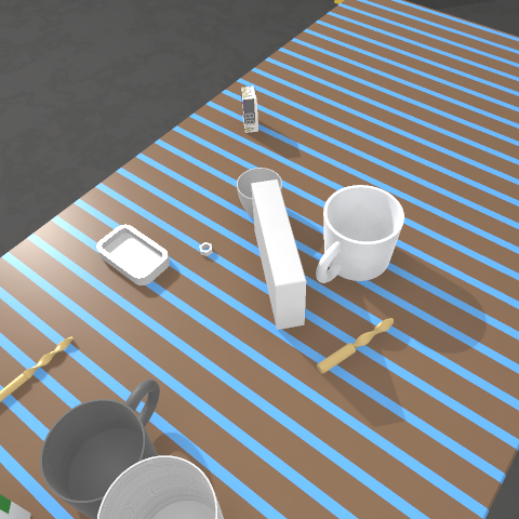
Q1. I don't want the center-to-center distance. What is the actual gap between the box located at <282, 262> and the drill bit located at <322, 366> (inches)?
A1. Approximately 1.7 inches.

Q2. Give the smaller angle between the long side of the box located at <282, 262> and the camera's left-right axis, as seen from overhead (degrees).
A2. Approximately 80°.

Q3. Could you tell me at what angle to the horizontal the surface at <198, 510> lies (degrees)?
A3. Approximately 0°.

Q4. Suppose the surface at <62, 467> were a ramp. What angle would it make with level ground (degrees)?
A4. Approximately 89°.

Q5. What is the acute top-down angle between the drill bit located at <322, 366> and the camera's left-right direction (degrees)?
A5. Approximately 34°.

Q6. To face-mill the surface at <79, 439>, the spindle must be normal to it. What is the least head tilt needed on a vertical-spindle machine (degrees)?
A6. Approximately 88°.

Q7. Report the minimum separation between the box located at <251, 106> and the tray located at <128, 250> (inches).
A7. Approximately 8.2 inches.

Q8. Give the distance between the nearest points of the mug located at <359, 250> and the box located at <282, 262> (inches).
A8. Approximately 0.7 inches.

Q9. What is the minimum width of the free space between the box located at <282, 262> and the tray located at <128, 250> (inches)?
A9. Approximately 3.8 inches.

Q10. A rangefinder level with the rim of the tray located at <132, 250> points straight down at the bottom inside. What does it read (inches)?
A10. Approximately 0.3 inches.

